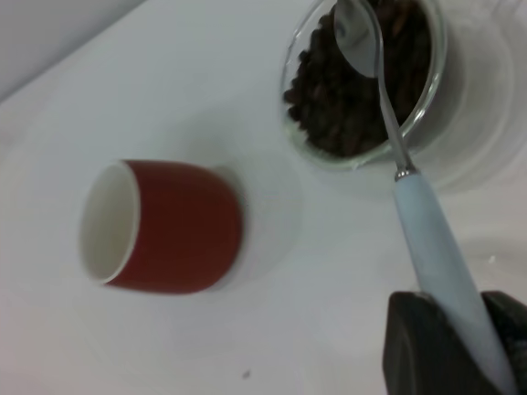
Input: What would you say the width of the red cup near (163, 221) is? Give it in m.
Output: Around 0.109m.
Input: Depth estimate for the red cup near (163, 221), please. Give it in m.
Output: Around 0.340m.
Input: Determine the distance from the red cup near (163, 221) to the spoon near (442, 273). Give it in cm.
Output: Around 24.0cm.
